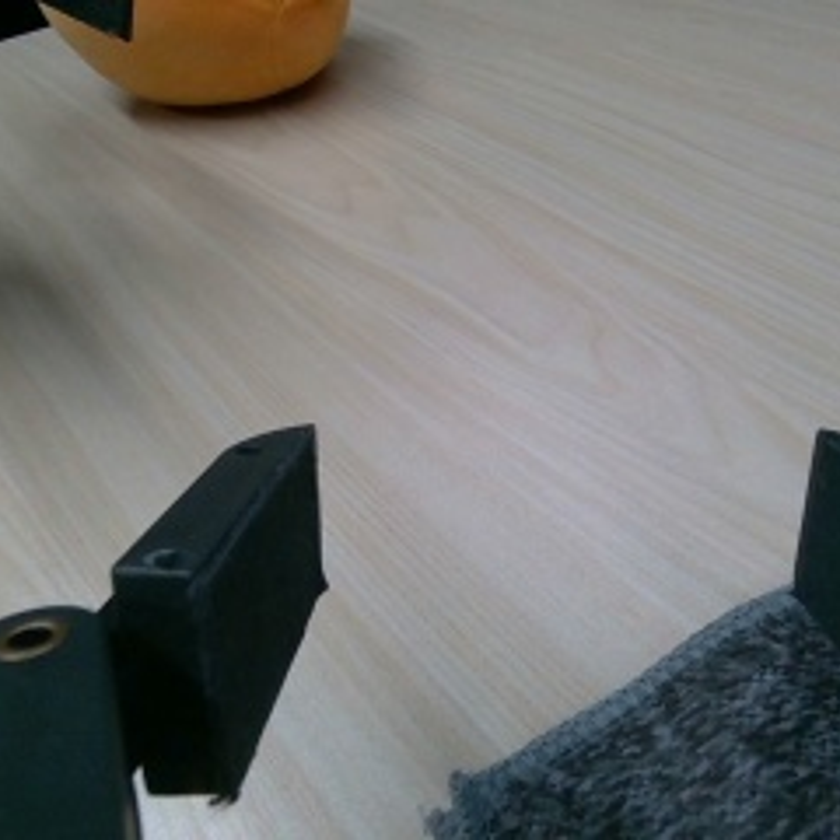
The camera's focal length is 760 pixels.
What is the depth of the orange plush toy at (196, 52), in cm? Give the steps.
Real size ≈ 12.1 cm
Opposite edges: (75, 52), (334, 52)
Size in the image = 334 − 75 = 259 px
Depth = focal length × real size / size in the image = 760 × 12.1 / 259 = 35.5 cm
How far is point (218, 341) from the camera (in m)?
0.254
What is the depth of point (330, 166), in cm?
33.6
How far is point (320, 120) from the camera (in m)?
0.370
